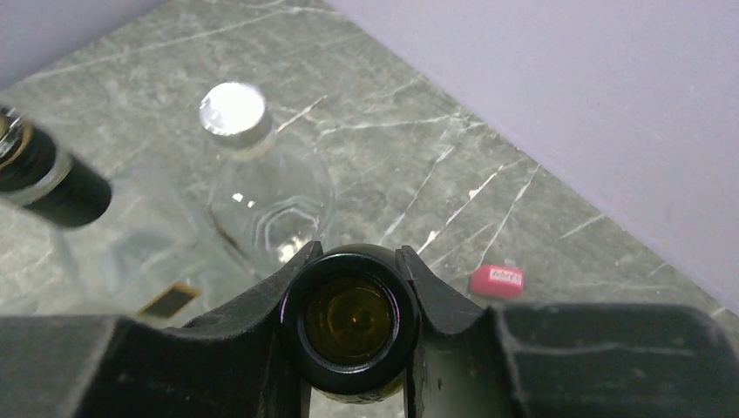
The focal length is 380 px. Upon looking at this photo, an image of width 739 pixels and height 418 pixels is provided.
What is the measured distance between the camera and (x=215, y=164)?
1.434 ft

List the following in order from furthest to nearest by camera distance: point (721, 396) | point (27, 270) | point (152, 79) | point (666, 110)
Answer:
point (152, 79), point (27, 270), point (666, 110), point (721, 396)

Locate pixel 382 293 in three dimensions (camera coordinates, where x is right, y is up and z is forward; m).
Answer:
(0.001, -0.021, 0.094)

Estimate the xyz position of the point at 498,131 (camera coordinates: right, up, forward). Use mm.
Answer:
(154, 95, 475)

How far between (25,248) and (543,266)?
544 mm

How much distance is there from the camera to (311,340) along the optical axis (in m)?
0.091

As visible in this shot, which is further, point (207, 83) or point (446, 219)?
point (207, 83)

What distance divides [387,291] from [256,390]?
0.037 m

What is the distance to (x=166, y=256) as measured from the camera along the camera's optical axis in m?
0.202

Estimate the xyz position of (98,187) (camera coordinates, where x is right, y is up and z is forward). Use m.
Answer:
(-0.122, 0.009, 0.164)

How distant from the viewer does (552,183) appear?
45.0cm

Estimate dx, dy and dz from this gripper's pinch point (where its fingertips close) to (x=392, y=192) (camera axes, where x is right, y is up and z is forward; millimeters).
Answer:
(24, 36, 285)

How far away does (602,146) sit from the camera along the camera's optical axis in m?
0.391

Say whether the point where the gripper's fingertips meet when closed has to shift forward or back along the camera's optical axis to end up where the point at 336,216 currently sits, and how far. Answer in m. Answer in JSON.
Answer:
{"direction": "forward", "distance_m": 0.269}

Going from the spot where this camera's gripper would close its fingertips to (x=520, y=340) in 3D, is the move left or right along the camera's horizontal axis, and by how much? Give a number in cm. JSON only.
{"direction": "right", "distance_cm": 1.9}

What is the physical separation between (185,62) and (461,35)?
1.167ft

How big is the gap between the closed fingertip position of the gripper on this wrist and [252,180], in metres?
0.114

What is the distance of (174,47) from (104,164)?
0.186 m

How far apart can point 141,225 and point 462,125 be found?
383mm

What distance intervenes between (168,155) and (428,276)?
427 millimetres

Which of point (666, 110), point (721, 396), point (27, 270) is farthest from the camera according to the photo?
point (27, 270)

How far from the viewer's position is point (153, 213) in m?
0.193

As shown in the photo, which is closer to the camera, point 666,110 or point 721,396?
point 721,396

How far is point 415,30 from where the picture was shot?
0.478 metres

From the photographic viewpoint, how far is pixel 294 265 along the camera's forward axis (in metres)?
0.118

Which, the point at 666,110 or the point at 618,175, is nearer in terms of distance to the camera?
the point at 666,110

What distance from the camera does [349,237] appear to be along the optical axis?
0.410 metres
